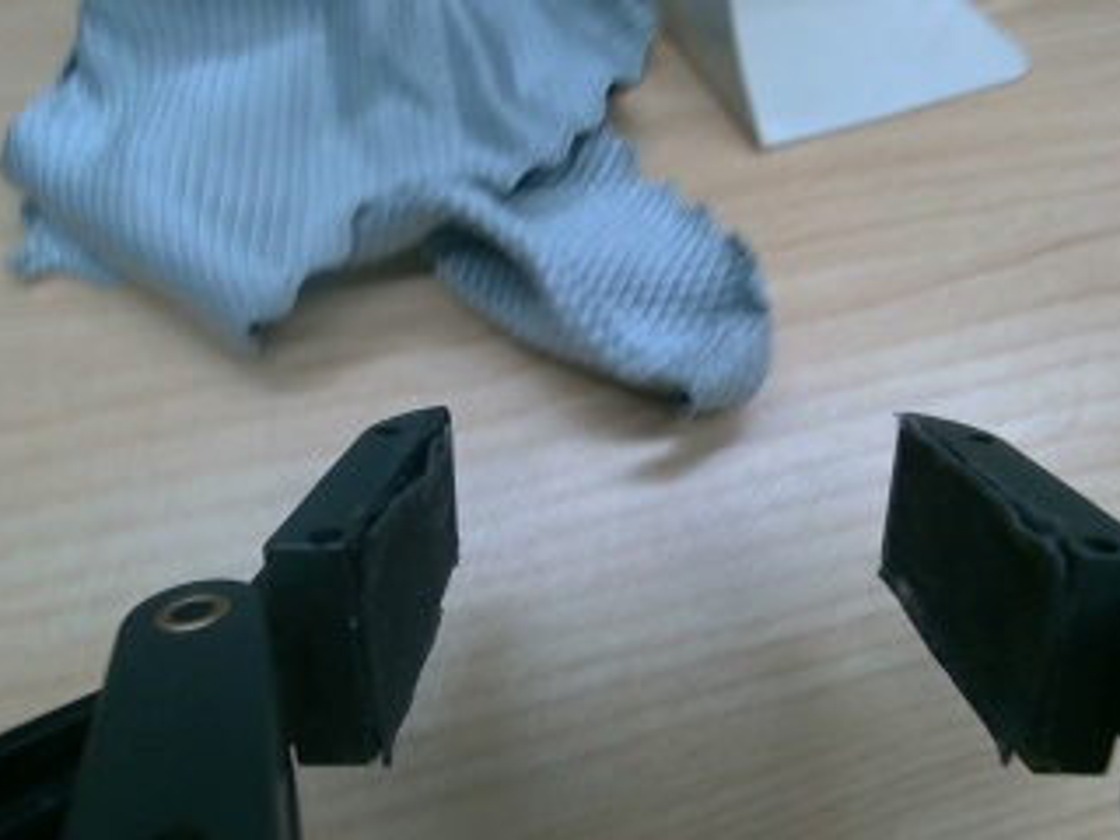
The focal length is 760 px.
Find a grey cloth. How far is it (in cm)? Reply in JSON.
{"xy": [260, 145], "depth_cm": 14.6}
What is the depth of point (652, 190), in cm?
16.1
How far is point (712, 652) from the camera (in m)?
0.117
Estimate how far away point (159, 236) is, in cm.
13.4
